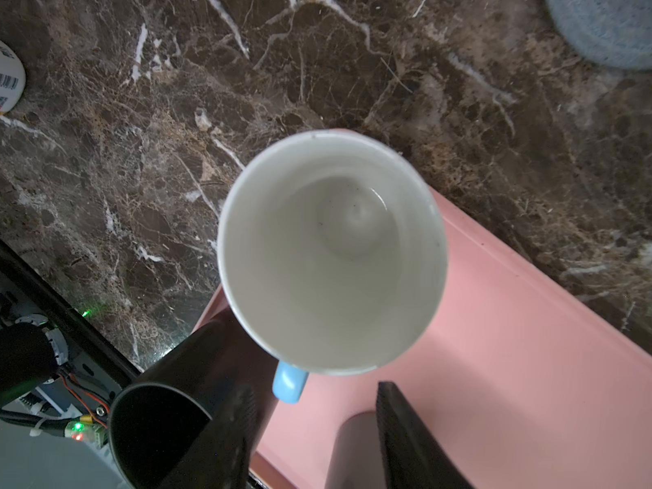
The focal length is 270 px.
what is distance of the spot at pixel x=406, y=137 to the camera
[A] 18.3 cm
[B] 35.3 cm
[A]
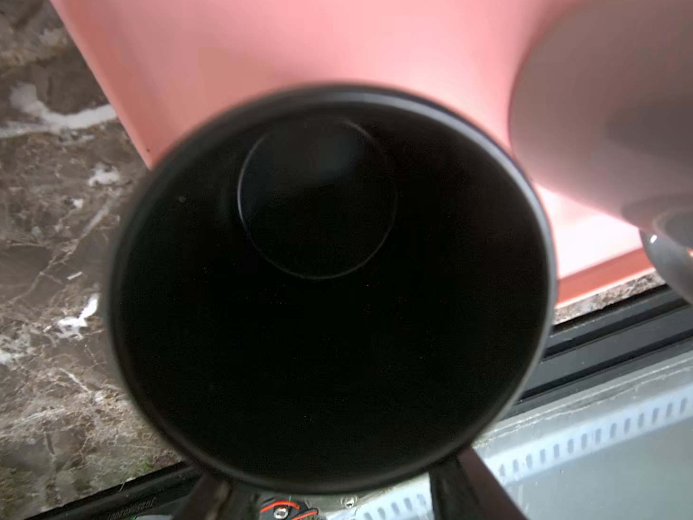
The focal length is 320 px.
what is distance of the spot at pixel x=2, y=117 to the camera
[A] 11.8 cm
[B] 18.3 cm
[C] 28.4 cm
[A]
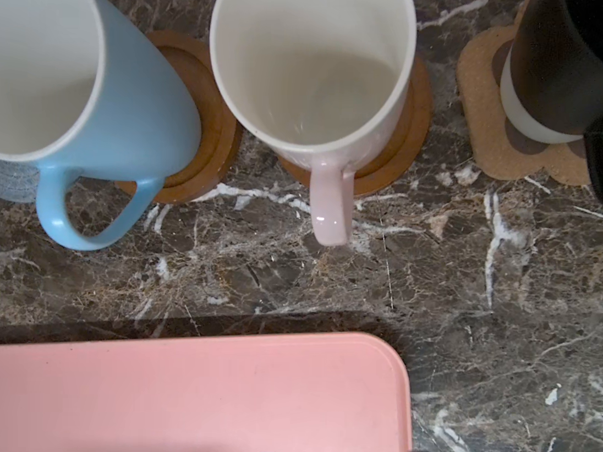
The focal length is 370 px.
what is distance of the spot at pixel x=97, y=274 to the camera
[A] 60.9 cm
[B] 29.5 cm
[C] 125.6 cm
[B]
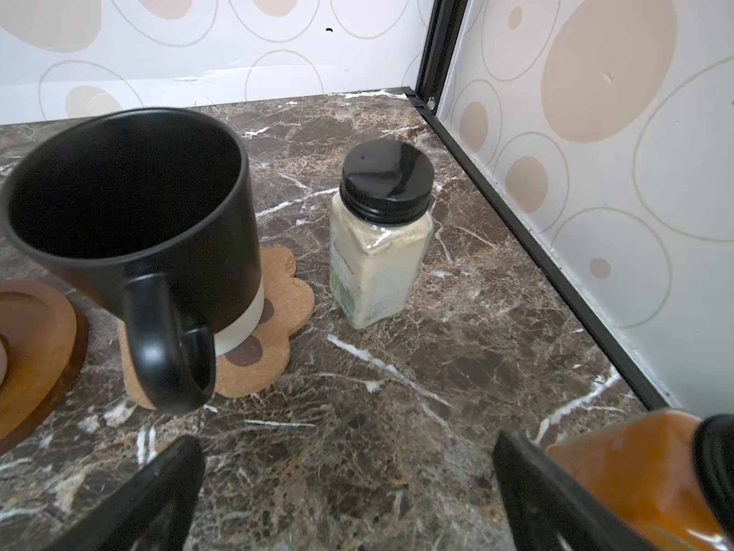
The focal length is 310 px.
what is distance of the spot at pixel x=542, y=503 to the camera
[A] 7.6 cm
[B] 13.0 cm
[A]
